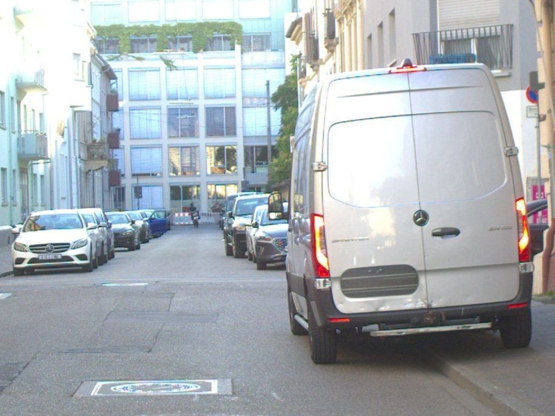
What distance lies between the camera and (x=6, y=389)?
51.8 ft

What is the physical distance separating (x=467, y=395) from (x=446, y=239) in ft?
7.47

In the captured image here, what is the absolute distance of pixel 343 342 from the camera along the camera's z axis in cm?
1746

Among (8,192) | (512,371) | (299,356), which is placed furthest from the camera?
(8,192)

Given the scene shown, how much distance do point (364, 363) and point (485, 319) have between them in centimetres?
138

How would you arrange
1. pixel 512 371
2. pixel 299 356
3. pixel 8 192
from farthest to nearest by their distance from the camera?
pixel 8 192
pixel 299 356
pixel 512 371

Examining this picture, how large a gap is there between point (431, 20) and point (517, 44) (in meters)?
2.33

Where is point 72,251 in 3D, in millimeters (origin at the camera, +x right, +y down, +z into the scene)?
(-4619, 961, 43461)

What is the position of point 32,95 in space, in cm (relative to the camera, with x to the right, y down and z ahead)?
(-944, -431, 7454)

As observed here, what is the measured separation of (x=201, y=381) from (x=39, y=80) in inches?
2364

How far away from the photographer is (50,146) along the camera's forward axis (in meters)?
75.3

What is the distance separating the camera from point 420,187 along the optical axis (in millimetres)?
16979

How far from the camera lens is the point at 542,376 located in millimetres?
15368

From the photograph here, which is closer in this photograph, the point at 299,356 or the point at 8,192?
the point at 299,356

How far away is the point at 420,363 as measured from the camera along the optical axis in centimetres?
1772

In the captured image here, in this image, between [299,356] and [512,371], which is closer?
[512,371]

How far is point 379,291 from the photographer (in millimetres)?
17017

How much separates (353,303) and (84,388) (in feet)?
8.72

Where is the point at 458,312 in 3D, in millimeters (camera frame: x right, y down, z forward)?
(1576, 902, 16963)

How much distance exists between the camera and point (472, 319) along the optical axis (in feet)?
55.9

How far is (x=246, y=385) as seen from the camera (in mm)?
15677

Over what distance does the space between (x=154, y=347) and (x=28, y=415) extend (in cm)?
610
